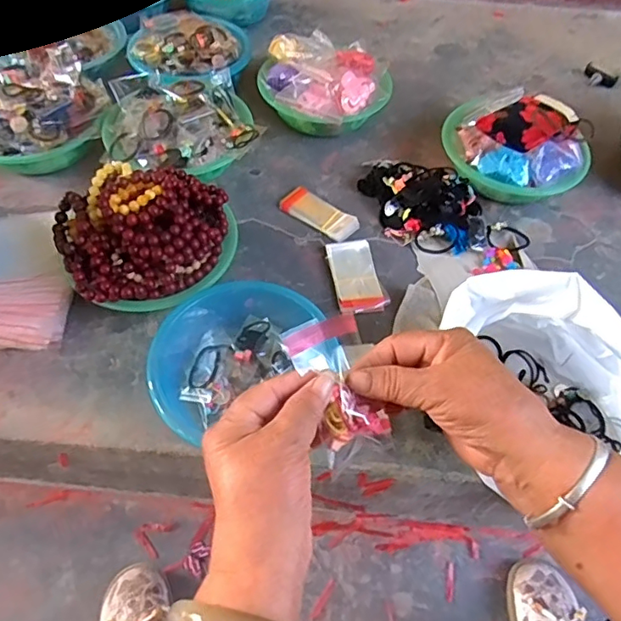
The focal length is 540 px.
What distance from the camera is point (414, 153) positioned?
1.000 metres

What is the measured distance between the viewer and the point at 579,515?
0.284 metres

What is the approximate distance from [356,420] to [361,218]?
591 mm

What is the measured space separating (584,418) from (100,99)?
0.899m

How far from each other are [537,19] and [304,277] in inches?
39.55

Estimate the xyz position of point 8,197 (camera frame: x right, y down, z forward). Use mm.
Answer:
(-494, -185, 877)

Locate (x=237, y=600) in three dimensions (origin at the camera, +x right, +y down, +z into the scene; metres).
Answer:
(-0.034, 0.137, 0.254)

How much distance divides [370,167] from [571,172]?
327mm

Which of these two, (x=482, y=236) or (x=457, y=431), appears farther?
(x=482, y=236)

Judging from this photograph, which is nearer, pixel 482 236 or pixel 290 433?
pixel 290 433

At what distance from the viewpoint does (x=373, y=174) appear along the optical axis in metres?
0.902

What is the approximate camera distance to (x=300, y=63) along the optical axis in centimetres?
97.7

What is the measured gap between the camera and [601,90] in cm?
117.6

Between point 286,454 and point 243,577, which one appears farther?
point 286,454

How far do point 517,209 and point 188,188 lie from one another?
0.556 m

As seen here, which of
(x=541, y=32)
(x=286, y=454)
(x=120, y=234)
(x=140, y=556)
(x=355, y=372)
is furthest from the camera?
(x=541, y=32)

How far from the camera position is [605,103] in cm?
116.6

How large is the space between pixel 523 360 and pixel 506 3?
1.075 meters

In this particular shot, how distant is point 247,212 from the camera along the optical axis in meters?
0.883

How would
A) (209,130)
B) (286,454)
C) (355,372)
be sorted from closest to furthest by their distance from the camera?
(286,454) → (355,372) → (209,130)

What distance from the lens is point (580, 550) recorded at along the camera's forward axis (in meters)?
0.293

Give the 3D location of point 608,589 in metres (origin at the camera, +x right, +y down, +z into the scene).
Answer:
(0.161, 0.151, 0.290)

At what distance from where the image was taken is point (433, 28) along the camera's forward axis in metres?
1.273
